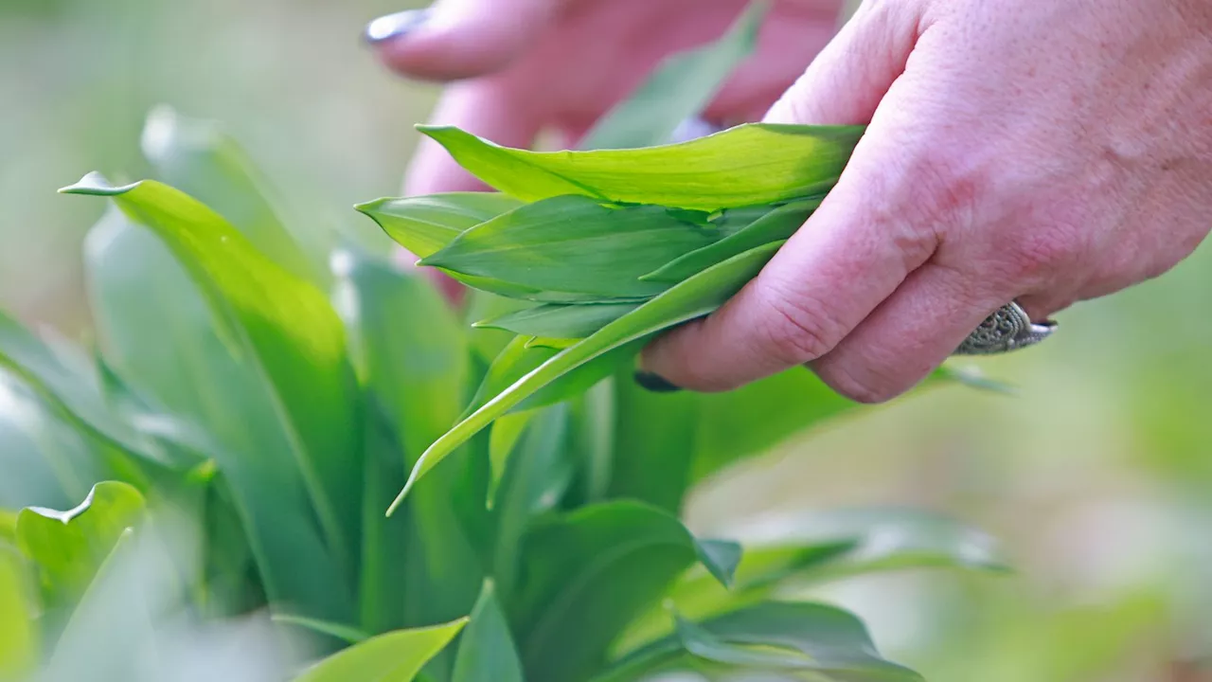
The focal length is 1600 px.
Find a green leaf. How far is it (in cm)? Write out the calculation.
Position in the image: (669, 168)
Edge pixels: (422, 132), (844, 164)
Apparent size = √((844 − 422)² + (164 − 132)²) = 423 px
Actual size ≈ 7.7 cm
Distance = focal length × actual size / apparent size = 1600 × 7.7 / 423 = 29.1 cm
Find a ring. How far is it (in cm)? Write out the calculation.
Position in the image: (1005, 332)
Edge pixels: (953, 353), (1053, 322)
Apparent size = √((1053 − 953)² + (353 − 322)²) = 105 px
Actual size ≈ 2.1 cm
Distance = focal length × actual size / apparent size = 1600 × 2.1 / 105 = 32.0 cm
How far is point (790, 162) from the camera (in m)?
0.295
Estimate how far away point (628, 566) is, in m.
0.347
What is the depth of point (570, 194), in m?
0.294
